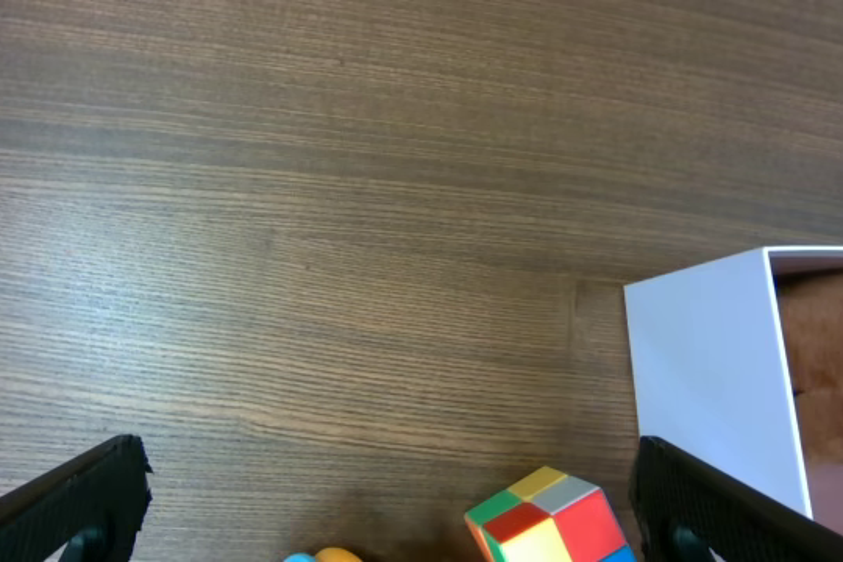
> Approaching the cube near (544, 522) to sweep it apart from the brown plush near (832, 303): come at it from the right or left, in camera terms?
Right.
> Moving your eyes downward from the top of the picture, which do you hit first: the cube near (544, 522) or the brown plush near (832, 303)?
The brown plush.
> Which side of the cube near (544, 522), right or left in the camera view, faces away from the brown plush near (832, 303)?
Left.
